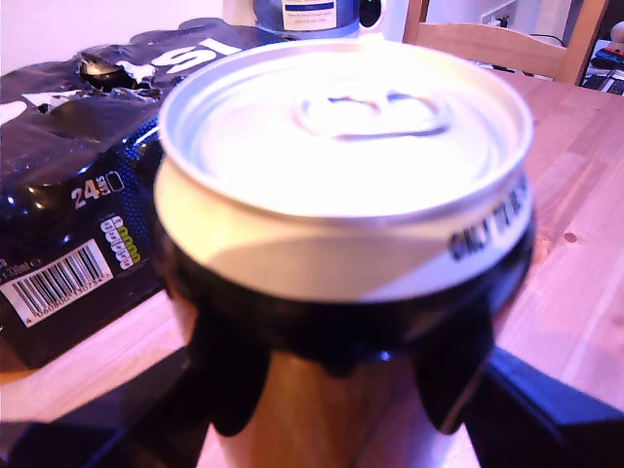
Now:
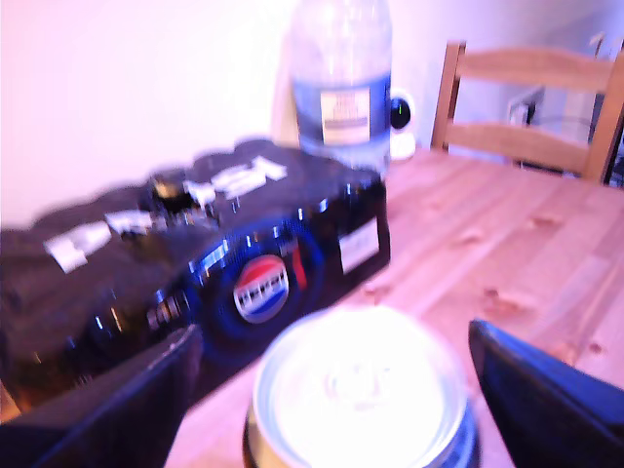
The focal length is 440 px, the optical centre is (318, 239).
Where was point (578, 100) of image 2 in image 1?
[551, 15]
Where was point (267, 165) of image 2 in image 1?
[218, 45]
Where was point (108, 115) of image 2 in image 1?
out of view
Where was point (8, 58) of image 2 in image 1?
out of view
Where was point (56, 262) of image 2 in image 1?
out of view
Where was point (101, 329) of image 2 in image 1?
[15, 207]
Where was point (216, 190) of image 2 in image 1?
[156, 65]
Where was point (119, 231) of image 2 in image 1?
[38, 106]
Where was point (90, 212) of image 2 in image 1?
[4, 89]
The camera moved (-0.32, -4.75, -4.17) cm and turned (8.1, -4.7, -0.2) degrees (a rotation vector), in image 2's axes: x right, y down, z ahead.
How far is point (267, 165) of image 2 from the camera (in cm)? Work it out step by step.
In image 1: (218, 45)
Lens distortion: small
Corrected for the turn = (218, 45) rotated by (-8.1, 4.7, 0.2) degrees = (260, 117)
Shift in y = 117 - 165 = -48 px
Pixels from centre = 117 - 239 = -122 px
Depth = (focal length * move down - pixels from centre * move ahead) / shift = (440 * (-4.75) - (-122) * (-4.17)) / (-48) = (-2090 - 508.74) / (-48) = -2598.74 / (-48) = 54.1 cm
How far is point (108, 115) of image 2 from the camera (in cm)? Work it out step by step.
In image 1: out of view, so can't triangulate
Estimated depth: about 53.0 cm
